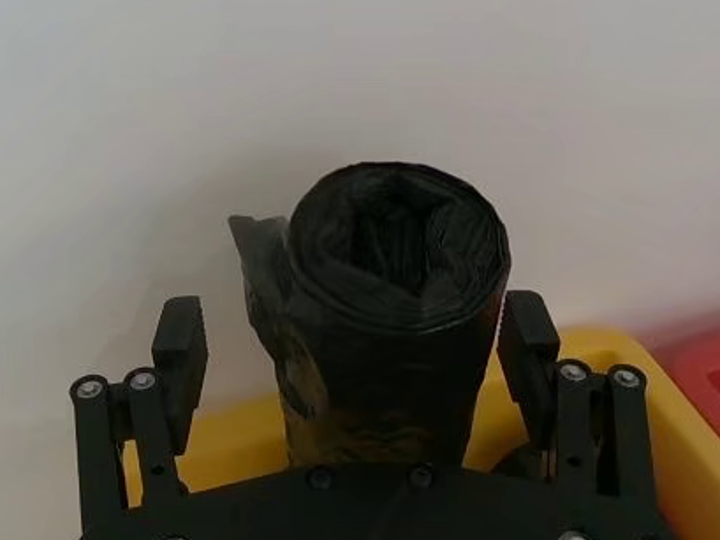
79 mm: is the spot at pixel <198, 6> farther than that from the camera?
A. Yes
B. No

A

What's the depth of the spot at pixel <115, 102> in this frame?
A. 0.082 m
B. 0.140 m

B

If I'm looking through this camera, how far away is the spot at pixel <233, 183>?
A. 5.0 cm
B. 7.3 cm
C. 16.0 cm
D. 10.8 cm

C

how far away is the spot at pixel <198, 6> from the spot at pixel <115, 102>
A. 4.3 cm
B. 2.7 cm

B

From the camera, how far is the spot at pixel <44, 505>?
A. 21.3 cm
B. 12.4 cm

A

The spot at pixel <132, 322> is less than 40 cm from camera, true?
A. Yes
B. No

A

